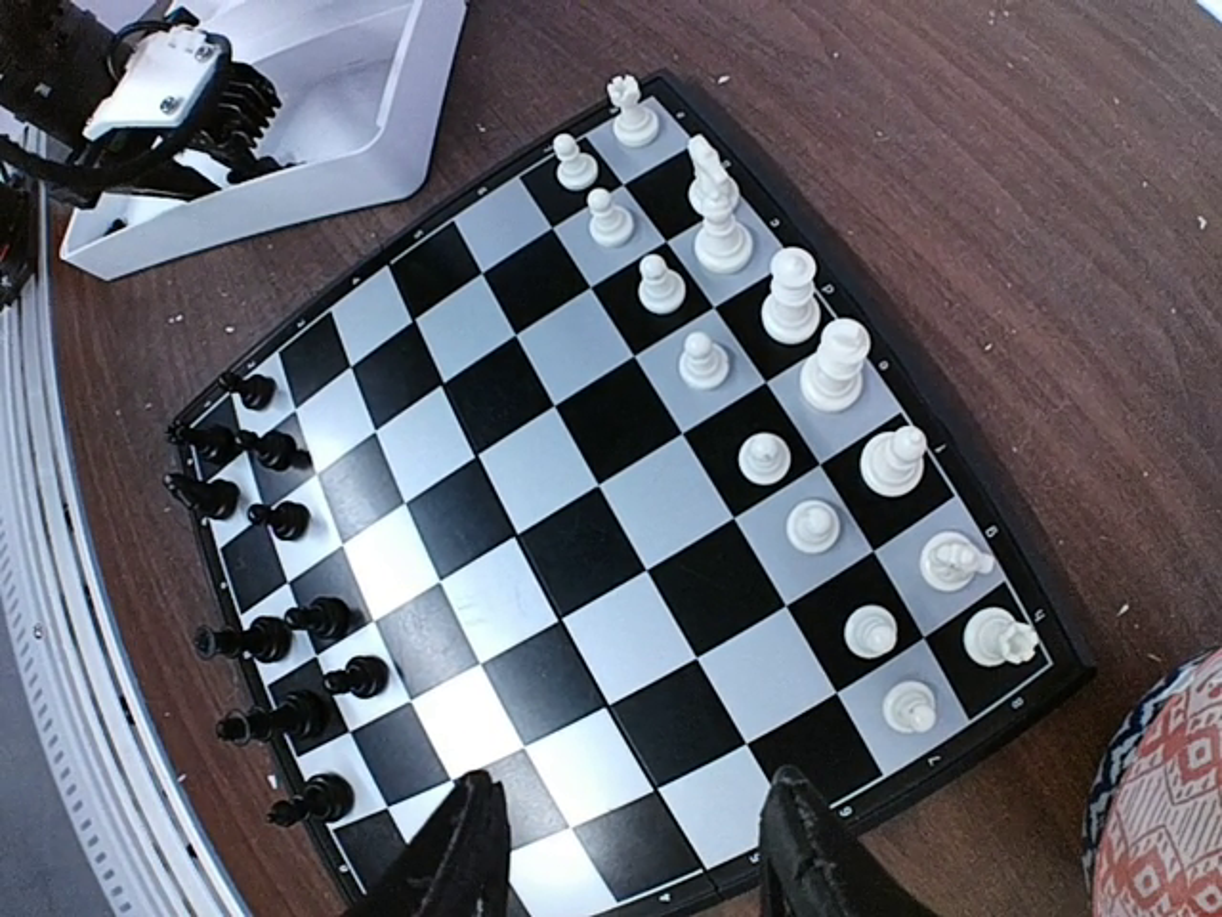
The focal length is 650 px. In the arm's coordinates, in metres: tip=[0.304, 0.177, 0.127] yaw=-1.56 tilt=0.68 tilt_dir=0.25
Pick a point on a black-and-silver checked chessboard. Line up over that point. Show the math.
Black-and-silver checked chessboard: at (632, 635)
Spot straight below the gripper: (696, 709)
Error right in the image ≈ -0.019 m
Error up in the image ≈ 0.024 m
Image right, in the arm's axes = (cos(yaw), sin(yaw)) = (cos(-1.56), sin(-1.56)) = (0.011, -1.000)
Image up, in the arm's axes = (-sin(yaw), cos(yaw)) = (1.000, 0.011)
Move = error right · image right + error up · image up = -0.019 · (0.011, -1.000) + 0.024 · (1.000, 0.011) = (0.024, 0.019) m
Target = tip + move = (0.304, 0.177) + (0.024, 0.019) = (0.328, 0.196) m
Length of the move = √(0.024² + 0.019²) = 0.031 m
Lined up already (within 0.02 m)? 0.031 ≥ 0.02, so no
